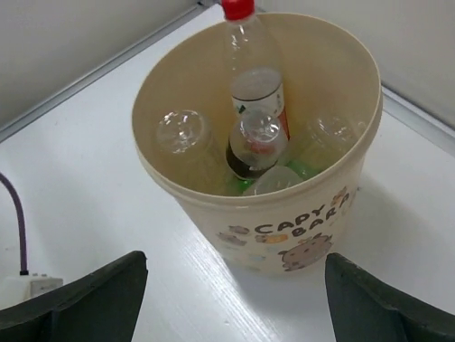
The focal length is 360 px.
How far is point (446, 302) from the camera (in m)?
0.438
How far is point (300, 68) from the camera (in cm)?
40.9
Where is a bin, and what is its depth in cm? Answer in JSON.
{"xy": [277, 232], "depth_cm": 34.1}
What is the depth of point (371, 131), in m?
0.285
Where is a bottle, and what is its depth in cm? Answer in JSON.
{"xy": [253, 52], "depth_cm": 39.6}
